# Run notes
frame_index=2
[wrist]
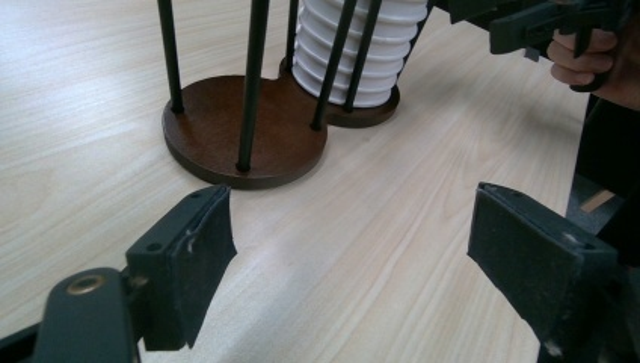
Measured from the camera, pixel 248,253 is one hundred sixty-eight millimetres away.
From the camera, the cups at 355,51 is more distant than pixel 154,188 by forty millimetres.
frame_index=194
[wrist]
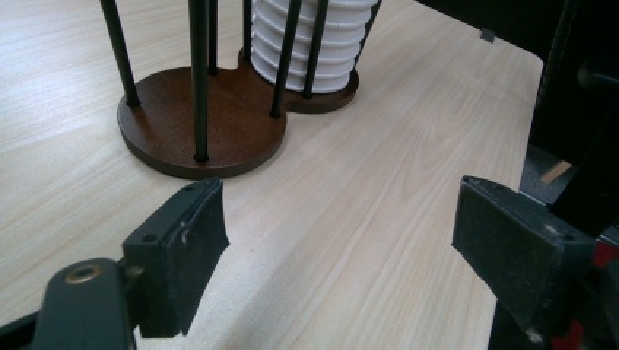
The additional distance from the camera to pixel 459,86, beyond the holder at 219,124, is one hundred forty-three millimetres.
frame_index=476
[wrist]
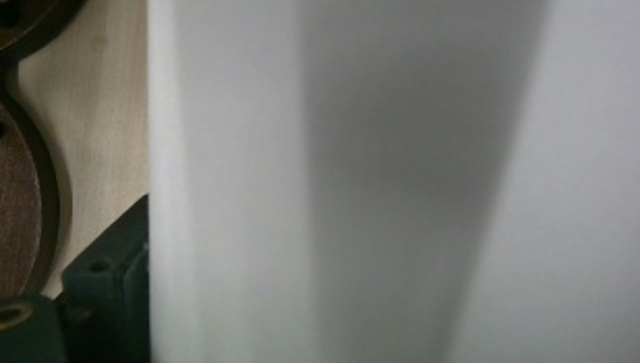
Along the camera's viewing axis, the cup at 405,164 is fifty-six millimetres out.
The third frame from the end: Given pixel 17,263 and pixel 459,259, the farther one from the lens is pixel 459,259.
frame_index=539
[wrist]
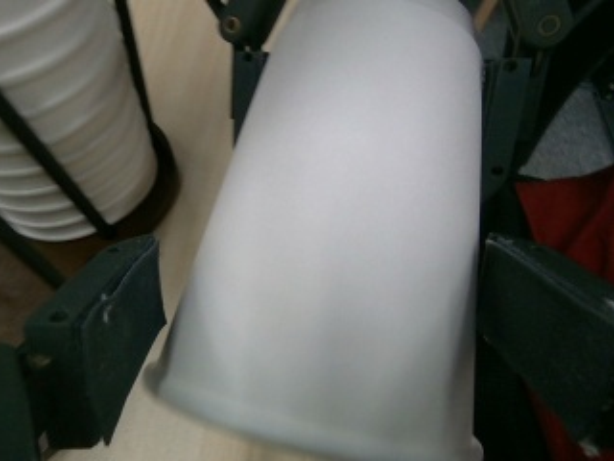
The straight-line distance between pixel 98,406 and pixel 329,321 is forty-three millimetres.
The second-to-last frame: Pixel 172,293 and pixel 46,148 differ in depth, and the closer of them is pixel 172,293.
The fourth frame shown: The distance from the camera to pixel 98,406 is seventy millimetres.
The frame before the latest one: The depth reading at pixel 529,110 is fifty-three millimetres.
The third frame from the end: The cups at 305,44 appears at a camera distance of two hundred twenty millimetres.
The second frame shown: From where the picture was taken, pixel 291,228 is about one hundred eighty-one millimetres away.
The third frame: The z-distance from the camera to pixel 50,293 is one hundred fifty-nine millimetres.
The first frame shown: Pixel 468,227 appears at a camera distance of two hundred sixteen millimetres.
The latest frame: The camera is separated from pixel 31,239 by two hundred one millimetres.
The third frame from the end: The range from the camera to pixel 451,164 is two hundred fifty-three millimetres.
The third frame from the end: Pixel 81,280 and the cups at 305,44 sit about two hundred millimetres from each other.
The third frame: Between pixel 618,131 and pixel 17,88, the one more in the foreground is pixel 618,131.
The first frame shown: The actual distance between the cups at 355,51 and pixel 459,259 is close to one hundred forty-nine millimetres.
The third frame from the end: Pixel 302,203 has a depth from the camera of one hundred ninety-four millimetres.
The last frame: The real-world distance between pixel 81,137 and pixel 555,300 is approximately one hundred sixty-three millimetres.
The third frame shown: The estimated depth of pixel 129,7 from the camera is one hundred fifty-eight millimetres.
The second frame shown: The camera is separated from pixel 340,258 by one hundred seventy-five millimetres.
